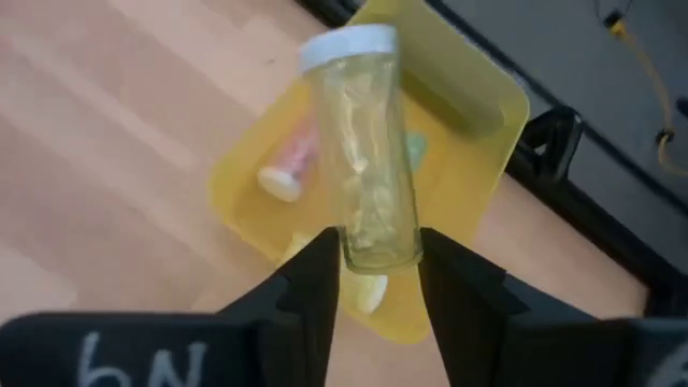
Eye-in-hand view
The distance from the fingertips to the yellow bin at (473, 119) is 199 mm.
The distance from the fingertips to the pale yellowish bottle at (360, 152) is 32 mm.
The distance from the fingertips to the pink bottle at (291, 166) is 115 mm.
